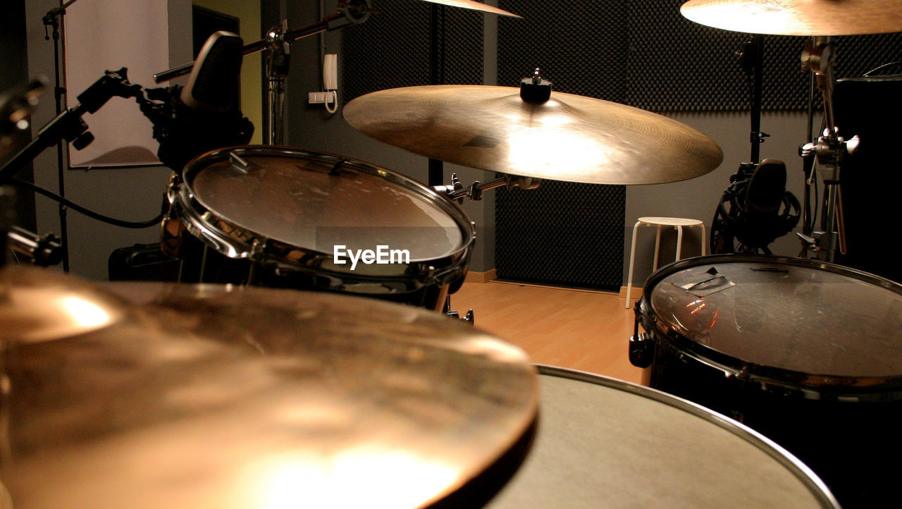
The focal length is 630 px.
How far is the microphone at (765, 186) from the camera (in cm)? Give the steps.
Edge pixels: (766, 158), (766, 213)
Physical span across the line of sight ≈ 13.2 cm
Apparent span = 213 − 158 = 55 px
Distance from the camera = focal length × physical span / apparent span = 630 × 13.2 / 55 = 151.2 cm
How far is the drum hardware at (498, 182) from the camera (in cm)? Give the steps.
Edge pixels: (431, 187), (539, 187)
Physical span across the line of sight ≈ 23.5 cm
Apparent span = 539 − 431 = 108 px
Distance from the camera = focal length × physical span / apparent span = 630 × 23.5 / 108 = 137.1 cm
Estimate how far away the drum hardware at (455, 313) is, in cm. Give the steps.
Edge pixels: (444, 303), (474, 321)
Physical span across the line of sight ≈ 7.0 cm
Apparent span = √((474 − 444)² + (321 − 303)²) = 35 px
Distance from the camera = focal length × physical span / apparent span = 630 × 7.0 / 35 = 126.0 cm
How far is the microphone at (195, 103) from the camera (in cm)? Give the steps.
Edge pixels: (140, 107), (241, 64)
Physical span across the line of sight ≈ 19.5 cm
Apparent span = √((241 − 140)² + (107 − 64)²) = 110 px
Distance from the camera = focal length × physical span / apparent span = 630 × 19.5 / 110 = 111.7 cm
